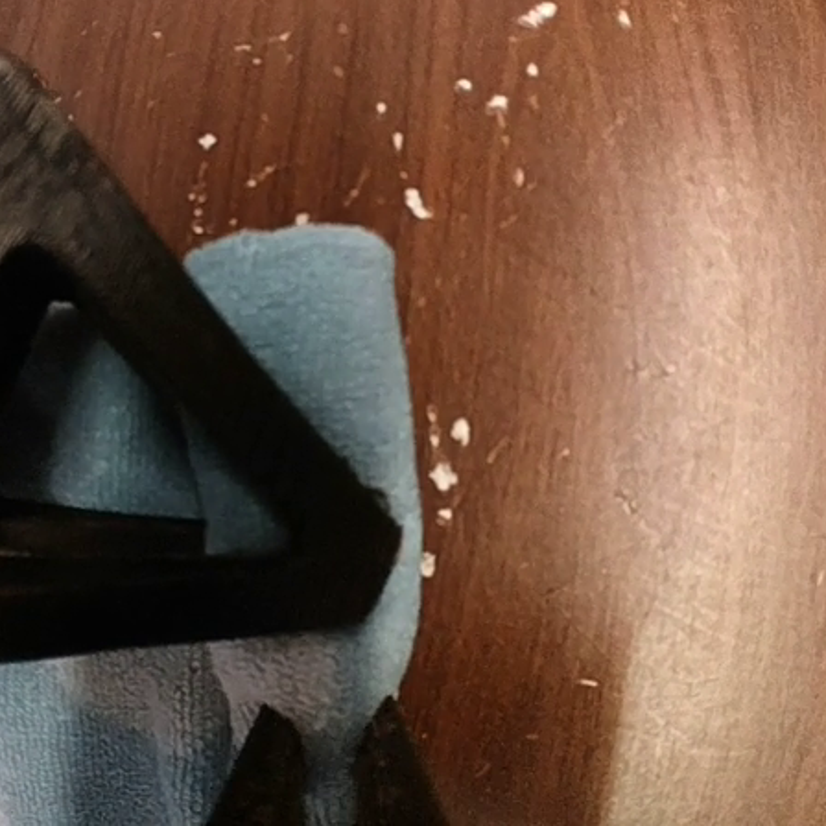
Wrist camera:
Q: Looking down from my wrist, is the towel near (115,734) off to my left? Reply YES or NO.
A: YES.
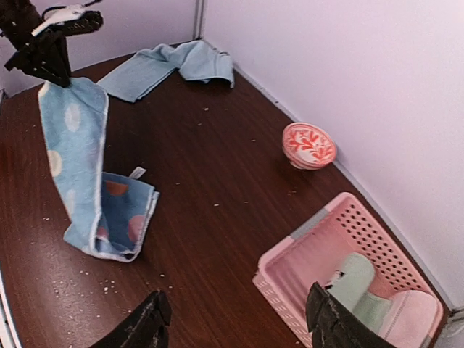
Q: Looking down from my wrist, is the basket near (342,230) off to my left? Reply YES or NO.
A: NO.
